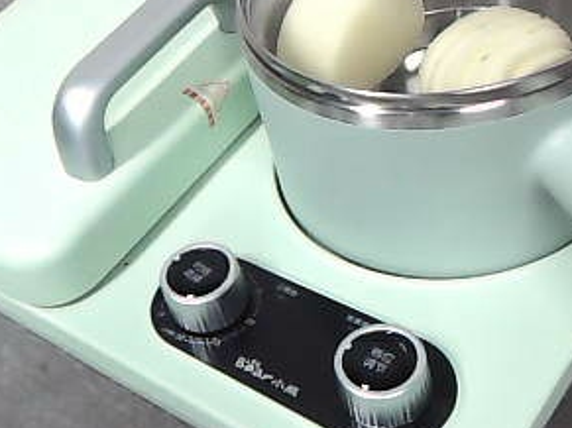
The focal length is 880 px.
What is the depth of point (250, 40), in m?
0.32
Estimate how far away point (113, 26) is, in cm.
44.7
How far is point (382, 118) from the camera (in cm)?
29.3
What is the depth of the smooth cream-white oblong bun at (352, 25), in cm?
38.3
